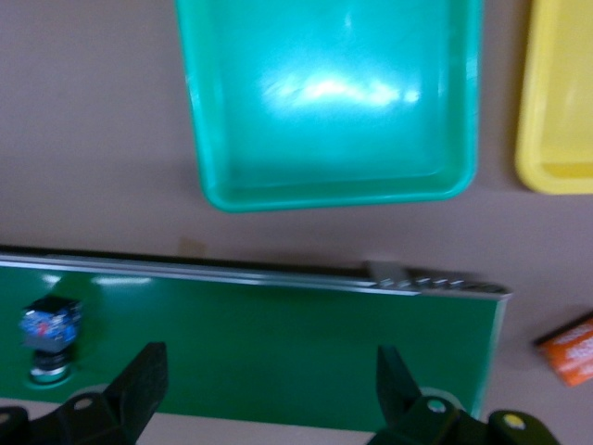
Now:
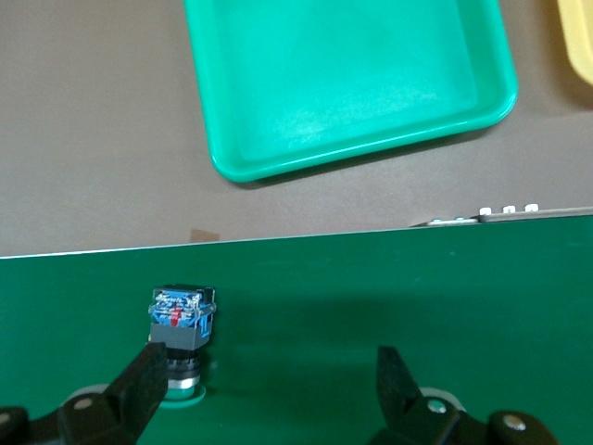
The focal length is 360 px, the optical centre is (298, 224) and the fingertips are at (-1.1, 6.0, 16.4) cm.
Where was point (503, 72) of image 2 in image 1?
[466, 158]
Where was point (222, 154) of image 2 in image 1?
[214, 185]
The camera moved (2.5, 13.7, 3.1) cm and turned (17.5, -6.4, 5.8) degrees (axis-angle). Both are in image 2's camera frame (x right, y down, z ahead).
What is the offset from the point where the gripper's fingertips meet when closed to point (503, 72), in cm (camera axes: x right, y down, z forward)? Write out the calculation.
Same point in image 1: (466, 158)
Lens distortion: small
Without the rotation = (466, 158) rotated by (-17.5, 6.4, -5.8) degrees = (512, 249)
Disparity in y = 249 − 72 = 177 px
Pixels from centre = 249 − 224 = 25 px
Depth = (focal length × move down − pixels from centre × move ahead) ÷ disparity = (360 × 13.7 − 25 × 3.1) ÷ 177 = (4932 − 77.5) ÷ 177 = 4854.5 ÷ 177 = 27.4 cm
Right of the camera ≈ 15.8 cm
Down from the camera ≈ -11.7 cm
From the fingertips = (right, down, depth) − fingertips = (15.8, -11.7, 27.4) − (-1.1, 6.0, 16.4) = (16.9, -17.7, 11.0) cm
Between the fingers? no
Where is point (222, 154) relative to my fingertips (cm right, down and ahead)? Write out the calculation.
Same point in image 1: (214, 185)
Lens distortion: small
Without the rotation = (214, 185) rotated by (-17.5, 6.4, -5.8) degrees = (257, 302)
Disparity in y = 302 − 154 = 148 px
Pixels from centre = 302 − 224 = 78 px
Depth = (focal length × move down − pixels from centre × move ahead) ÷ disparity = (360 × 13.7 − 78 × 3.1) ÷ 148 = (4932 − 241.8) ÷ 148 = 4690.2 ÷ 148 = 31.7 cm
Right of the camera = (x − centre x) × depth ÷ focal length = (222 − 298) × 31.7 ÷ 360 = -6.7 cm
Down from the camera = (y − centre y) × depth ÷ focal length = (154 − 224) × 31.7 ÷ 360 = -6.2 cm
From the fingertips = (right, down, depth) − fingertips = (-6.7, -6.2, 31.7) − (-1.1, 6.0, 16.4) = (-5.6, -12.2, 15.3) cm
Between the fingers? no
